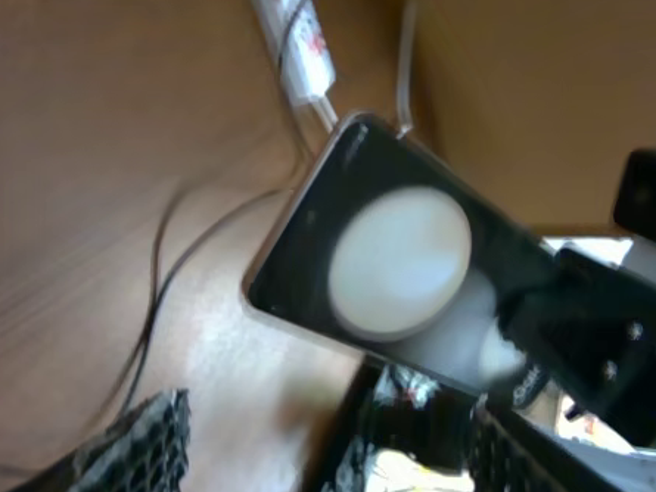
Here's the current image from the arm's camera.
| the spot at pixel (106, 209) distance from the spot at pixel (550, 273) (inches) | 11 |
| true distance the spot at pixel (258, 270) to the spot at pixel (289, 392) (inches) | 15 |
| the spot at pixel (260, 220) ↔ the spot at pixel (174, 162) distance (inches) | 4 |
| the spot at pixel (550, 273) camera depth (inches) | 8 |
| more distant: the spot at pixel (106, 209) or the spot at pixel (289, 392) | spot at pixel (289, 392) |
| the spot at pixel (258, 270) depth value (inches) | 6 |
| the spot at pixel (260, 220) z-depth (inches) | 19 |
| the spot at pixel (649, 120) depth estimate (inches) | 28 |
